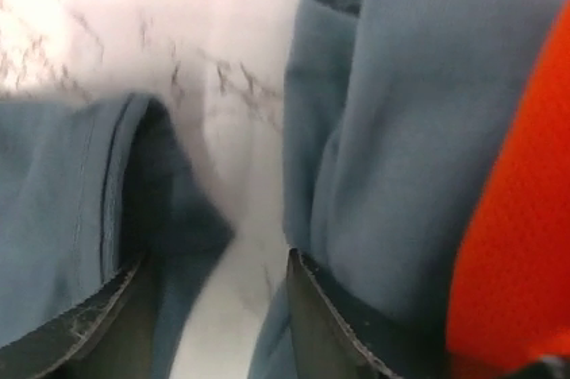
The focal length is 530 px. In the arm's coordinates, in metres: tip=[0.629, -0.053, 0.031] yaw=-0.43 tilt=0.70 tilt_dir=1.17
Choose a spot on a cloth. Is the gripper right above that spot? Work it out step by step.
Cloth: pixel (558, 274)
Going straight down, the gripper lands at: (221, 253)
Error right in the picture: about 0.060 m
Error up in the picture: about 0.015 m, after correcting for the viewing angle (in raw pixels, the point is below the landing spot)
Picture right, in the arm's axes = (cos(yaw), sin(yaw)) = (cos(-0.43), sin(-0.43)) = (0.909, -0.417)
Picture up, in the arm's axes = (-sin(yaw), cos(yaw)) = (0.417, 0.909)
Move = error right * picture right + error up * picture up = 0.060 * (0.909, -0.417) + 0.015 * (0.417, 0.909) = (0.061, -0.011) m
Goal = tip + move = (0.629, -0.053) + (0.061, -0.011) = (0.690, -0.064) m
Length of the move = sqrt(0.061^2 + (-0.011)^2) = 0.062 m
Lined up (within 0.02 m)? 0.062 >= 0.02, so no
